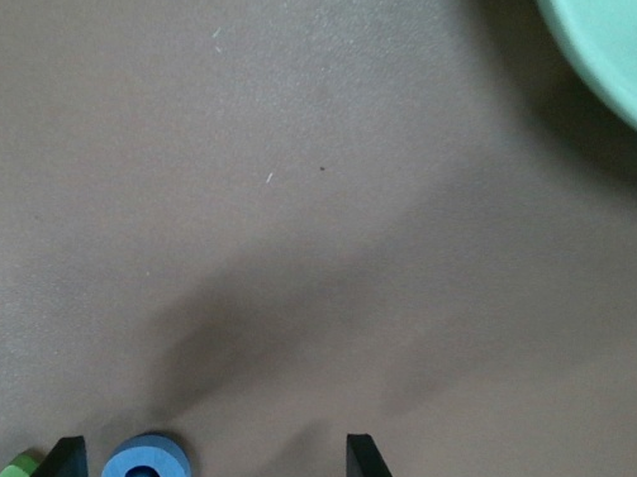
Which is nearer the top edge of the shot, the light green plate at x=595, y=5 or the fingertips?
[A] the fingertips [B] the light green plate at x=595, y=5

[B] the light green plate at x=595, y=5

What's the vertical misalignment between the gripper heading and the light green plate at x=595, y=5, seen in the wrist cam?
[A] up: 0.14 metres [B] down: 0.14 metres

[A] up: 0.14 metres

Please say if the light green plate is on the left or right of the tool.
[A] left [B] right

[B] right

